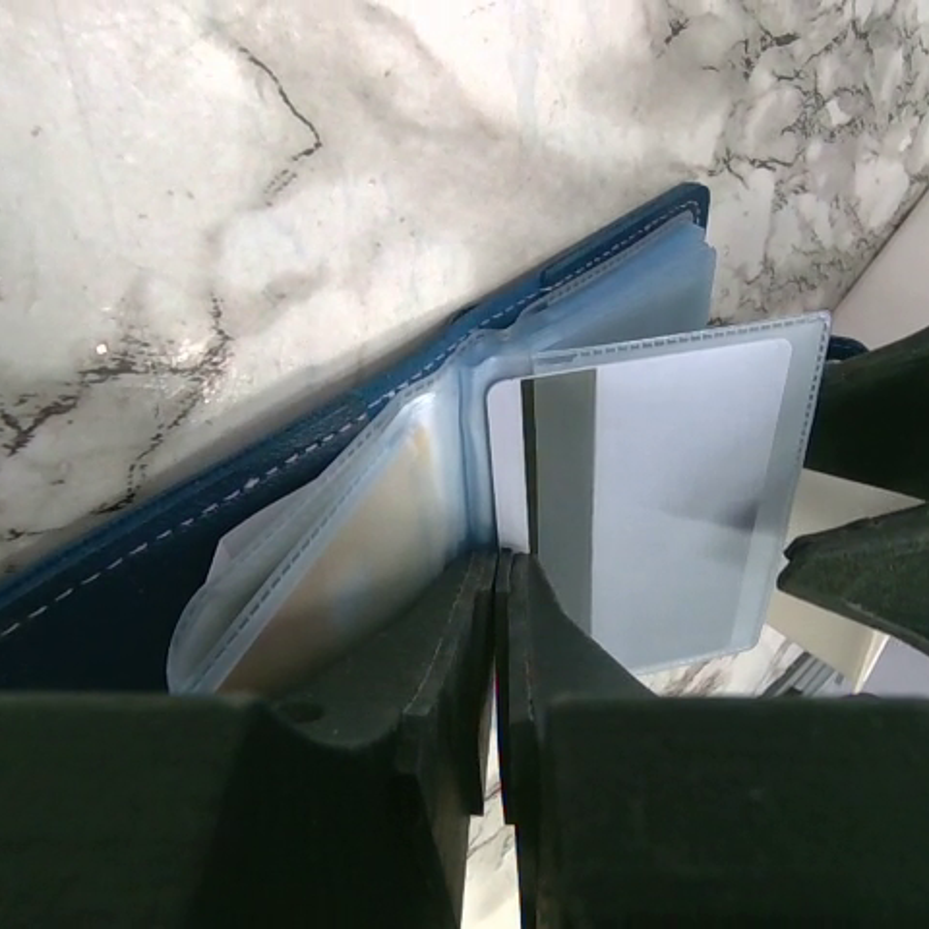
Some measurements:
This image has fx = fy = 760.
Horizontally, the card holder at (86, 620) is offset from the gripper to the left.
